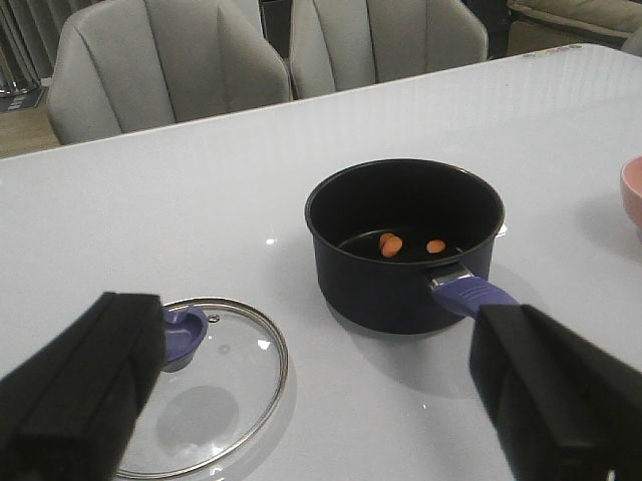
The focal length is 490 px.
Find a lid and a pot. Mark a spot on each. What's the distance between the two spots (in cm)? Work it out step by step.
Lid: at (208, 406), depth ~ 38.1 cm
Pot: at (415, 291), depth ~ 37.6 cm
Difference across the image ~ 18.3 cm
Depth difference = 38.1 - 37.6 = 0.5 cm
Distance = sqrt(difference across the image**2 + depth difference**2) = sqrt(18.3**2 + 0.5**2) = 18.3 cm
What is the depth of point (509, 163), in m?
0.653
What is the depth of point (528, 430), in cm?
7.9
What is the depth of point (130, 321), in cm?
9.2
